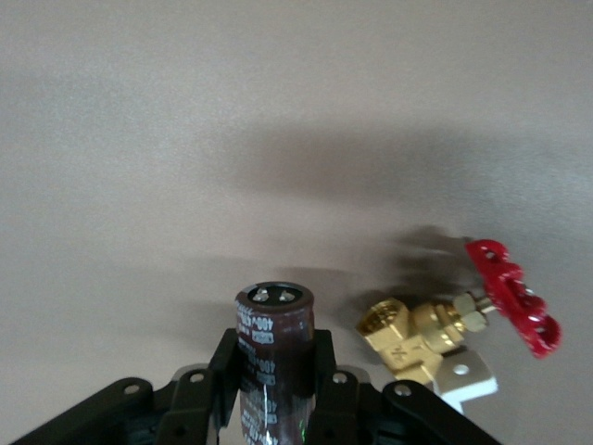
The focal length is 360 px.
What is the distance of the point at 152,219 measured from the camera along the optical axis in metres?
0.17

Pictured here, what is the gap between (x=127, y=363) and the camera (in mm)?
188

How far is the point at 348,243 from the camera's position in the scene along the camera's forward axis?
0.17m

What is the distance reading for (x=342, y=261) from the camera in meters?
0.17

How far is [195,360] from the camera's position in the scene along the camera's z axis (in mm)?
187

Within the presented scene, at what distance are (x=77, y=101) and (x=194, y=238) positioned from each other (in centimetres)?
8.1

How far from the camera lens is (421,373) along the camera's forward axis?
159 millimetres

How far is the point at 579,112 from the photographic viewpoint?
15.8 centimetres

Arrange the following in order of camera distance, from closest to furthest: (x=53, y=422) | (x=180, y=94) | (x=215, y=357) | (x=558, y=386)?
(x=53, y=422) < (x=215, y=357) < (x=180, y=94) < (x=558, y=386)

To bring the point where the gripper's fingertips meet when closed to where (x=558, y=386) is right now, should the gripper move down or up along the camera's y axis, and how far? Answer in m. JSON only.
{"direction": "down", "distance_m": 0.021}

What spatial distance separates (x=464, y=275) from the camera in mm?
174

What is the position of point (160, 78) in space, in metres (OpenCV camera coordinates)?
(-0.062, -0.066, 0.159)

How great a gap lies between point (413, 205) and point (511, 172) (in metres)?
0.05

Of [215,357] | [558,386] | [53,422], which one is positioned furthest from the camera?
[558,386]

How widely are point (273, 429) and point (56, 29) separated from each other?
189 mm

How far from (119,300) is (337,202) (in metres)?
0.12

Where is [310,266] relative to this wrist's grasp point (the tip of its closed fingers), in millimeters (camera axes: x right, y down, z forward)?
(16, -43, 11)

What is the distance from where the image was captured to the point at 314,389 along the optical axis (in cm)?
13.9

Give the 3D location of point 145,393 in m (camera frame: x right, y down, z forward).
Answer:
(-0.047, 0.051, 0.108)

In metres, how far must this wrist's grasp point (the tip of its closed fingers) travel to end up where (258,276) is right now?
0.04

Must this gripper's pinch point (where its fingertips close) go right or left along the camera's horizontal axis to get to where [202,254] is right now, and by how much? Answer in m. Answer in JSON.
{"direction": "left", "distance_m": 0.037}

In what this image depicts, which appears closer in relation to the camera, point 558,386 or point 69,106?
point 69,106

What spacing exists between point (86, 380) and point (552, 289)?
0.24 meters

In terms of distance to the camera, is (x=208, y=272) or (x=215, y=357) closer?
(x=215, y=357)

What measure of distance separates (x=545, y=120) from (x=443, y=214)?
6.0cm

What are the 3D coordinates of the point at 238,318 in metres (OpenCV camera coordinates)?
(-0.022, 0.034, 0.131)
